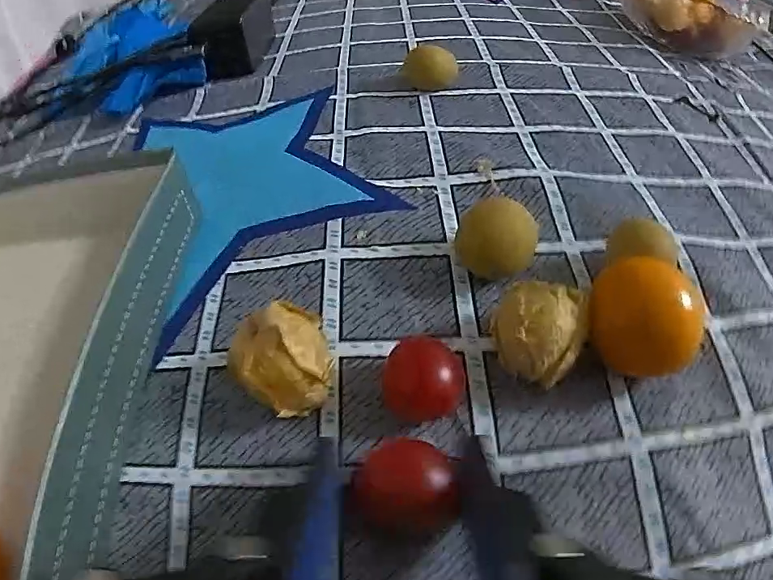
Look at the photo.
Prompt: Sweeping your eyes across the image from right to left, which do you reach first, the small red tomato at 424,381 or the orange at 644,311?
Response: The orange.

Prompt: One person says the small red tomato at 424,381 is left of the orange at 644,311 in the camera view; another says right. Which word did the mistaken person use: left or right?
Response: Right.

